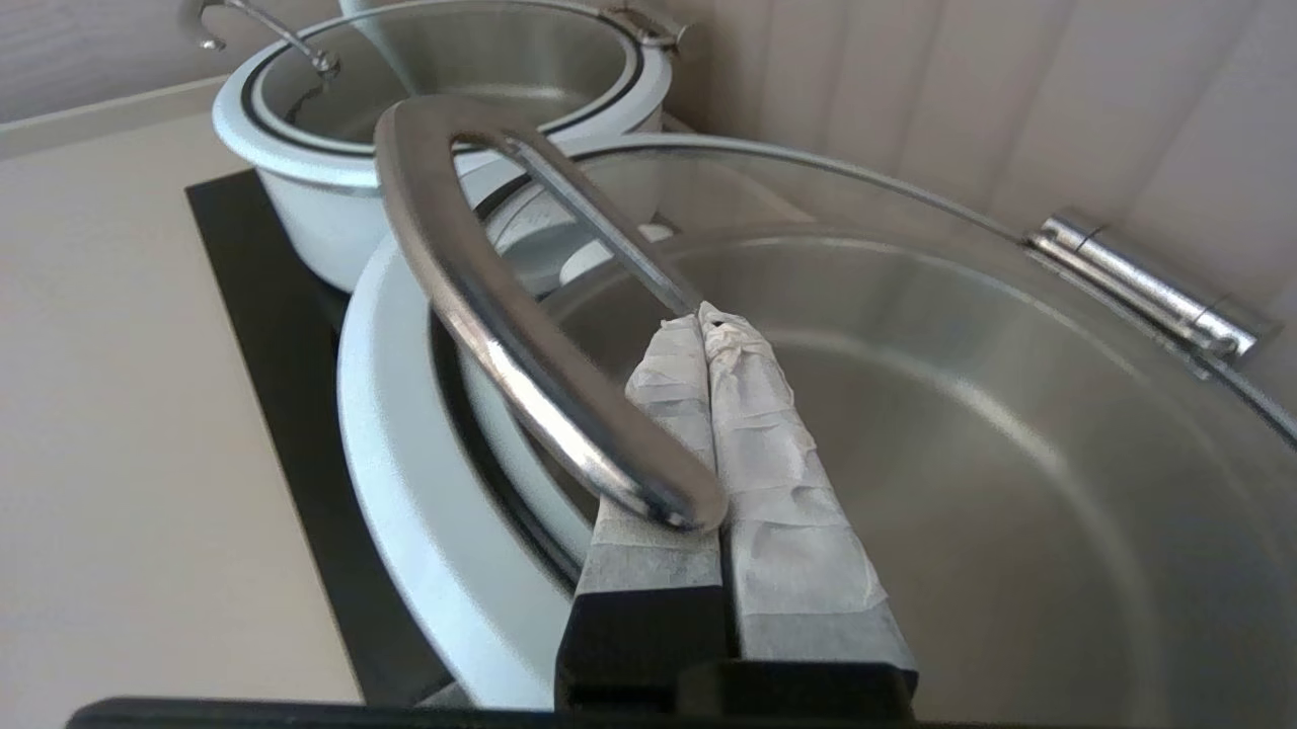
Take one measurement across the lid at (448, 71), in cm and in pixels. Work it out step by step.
Actual span ~ 29.6 cm
Opposite edges: (245, 96), (638, 48)
Span in pixels = sqrt((638 - 245)**2 + (96 - 48)**2) = 396 px
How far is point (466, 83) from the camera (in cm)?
62.4
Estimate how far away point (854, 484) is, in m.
0.364
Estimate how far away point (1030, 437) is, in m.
0.361
